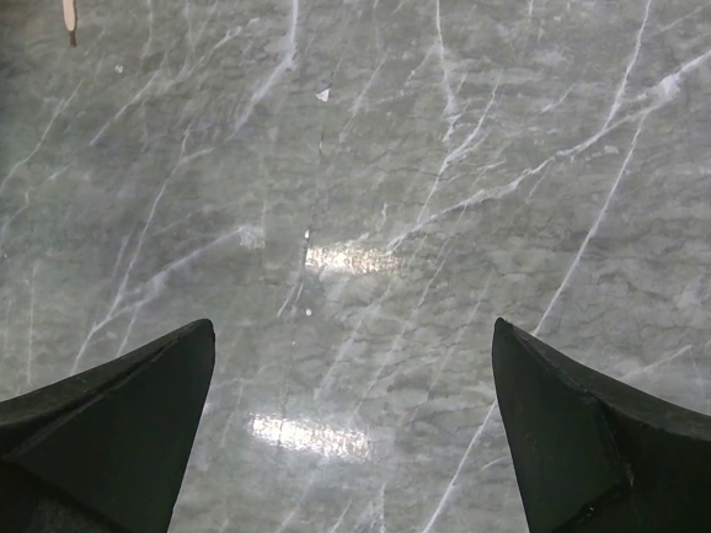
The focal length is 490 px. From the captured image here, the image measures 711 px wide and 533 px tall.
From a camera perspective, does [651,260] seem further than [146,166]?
No

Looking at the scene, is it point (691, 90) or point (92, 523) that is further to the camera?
point (691, 90)

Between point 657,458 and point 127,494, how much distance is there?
9.6 cm

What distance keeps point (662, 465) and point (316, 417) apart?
0.953 feet

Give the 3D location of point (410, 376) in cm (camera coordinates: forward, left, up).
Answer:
(32.3, -3.7, -7.4)

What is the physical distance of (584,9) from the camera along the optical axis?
1.073ft

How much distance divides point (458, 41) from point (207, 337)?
292 millimetres

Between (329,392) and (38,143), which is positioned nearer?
(329,392)

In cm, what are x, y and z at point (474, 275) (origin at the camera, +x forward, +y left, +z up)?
(32.2, -7.9, -0.6)

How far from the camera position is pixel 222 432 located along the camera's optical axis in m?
0.345

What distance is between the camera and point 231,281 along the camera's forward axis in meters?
0.357

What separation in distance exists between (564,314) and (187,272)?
26.8cm

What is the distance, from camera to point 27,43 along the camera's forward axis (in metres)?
0.419

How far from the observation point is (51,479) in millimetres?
75

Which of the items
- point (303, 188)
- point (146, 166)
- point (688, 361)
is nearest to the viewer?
point (688, 361)

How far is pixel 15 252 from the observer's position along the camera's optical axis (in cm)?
39.8

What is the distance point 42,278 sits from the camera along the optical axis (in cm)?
39.0

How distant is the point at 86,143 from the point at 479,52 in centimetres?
31.4

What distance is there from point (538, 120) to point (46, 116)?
391 mm

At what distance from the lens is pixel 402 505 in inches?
12.37

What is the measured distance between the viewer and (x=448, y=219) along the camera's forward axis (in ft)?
1.081

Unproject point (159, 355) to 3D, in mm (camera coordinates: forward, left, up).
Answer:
(114, 46, -21)

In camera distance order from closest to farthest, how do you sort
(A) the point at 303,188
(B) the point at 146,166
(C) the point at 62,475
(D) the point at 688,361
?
(C) the point at 62,475, (D) the point at 688,361, (A) the point at 303,188, (B) the point at 146,166
